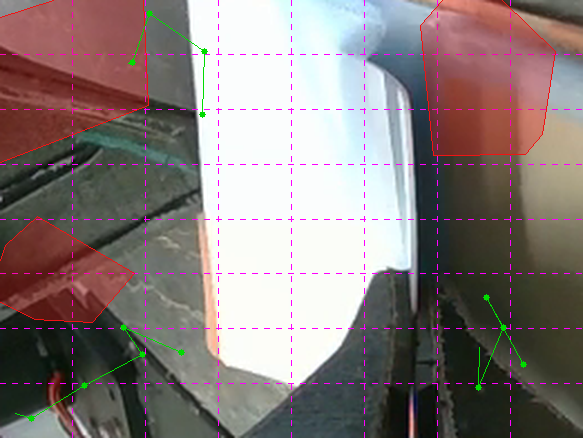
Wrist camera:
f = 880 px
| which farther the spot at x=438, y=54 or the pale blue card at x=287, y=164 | The pale blue card at x=287, y=164 |
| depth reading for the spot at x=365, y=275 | 17.0 cm |
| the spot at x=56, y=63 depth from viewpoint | 33.1 cm |
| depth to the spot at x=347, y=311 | 17.9 cm |
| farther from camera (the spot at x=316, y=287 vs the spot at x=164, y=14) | The spot at x=164, y=14 |
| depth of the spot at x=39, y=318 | 42.4 cm |
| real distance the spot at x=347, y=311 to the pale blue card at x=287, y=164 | 3.2 cm |
